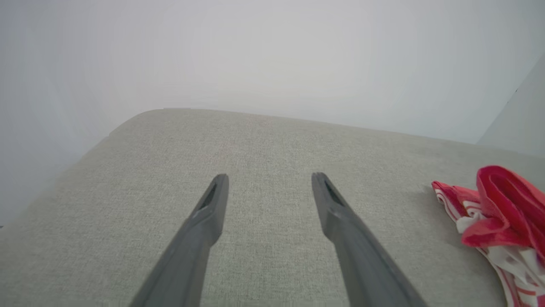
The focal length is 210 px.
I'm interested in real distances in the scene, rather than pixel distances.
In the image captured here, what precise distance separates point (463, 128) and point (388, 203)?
0.645 metres

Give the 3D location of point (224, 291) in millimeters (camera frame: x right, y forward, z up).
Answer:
(-38, 168, -117)

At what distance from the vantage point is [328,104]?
60.0 centimetres

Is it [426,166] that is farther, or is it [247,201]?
[426,166]

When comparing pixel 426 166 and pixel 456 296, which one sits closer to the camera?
pixel 456 296

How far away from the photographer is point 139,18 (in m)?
0.471

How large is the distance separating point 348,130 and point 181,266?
0.393 m

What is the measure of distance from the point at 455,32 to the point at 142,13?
2.526ft

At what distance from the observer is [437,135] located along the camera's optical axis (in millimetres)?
669

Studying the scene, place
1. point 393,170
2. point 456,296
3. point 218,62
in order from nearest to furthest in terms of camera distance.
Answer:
point 456,296 → point 393,170 → point 218,62

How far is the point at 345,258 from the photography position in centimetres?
6.7

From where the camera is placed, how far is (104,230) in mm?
198

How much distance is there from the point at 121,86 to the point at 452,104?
0.959 meters

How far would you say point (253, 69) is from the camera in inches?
21.39

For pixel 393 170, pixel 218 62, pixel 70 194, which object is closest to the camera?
pixel 70 194

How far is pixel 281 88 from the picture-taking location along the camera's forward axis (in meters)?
0.571

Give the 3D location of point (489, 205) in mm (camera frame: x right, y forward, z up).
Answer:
(213, 193, -56)

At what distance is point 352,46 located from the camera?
52.0 centimetres

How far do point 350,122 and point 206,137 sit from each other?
45.1 centimetres

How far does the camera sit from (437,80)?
1.882ft

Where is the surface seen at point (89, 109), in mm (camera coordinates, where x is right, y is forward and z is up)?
(-526, 586, 110)

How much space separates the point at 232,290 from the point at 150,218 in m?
0.111

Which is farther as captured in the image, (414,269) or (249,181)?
(249,181)
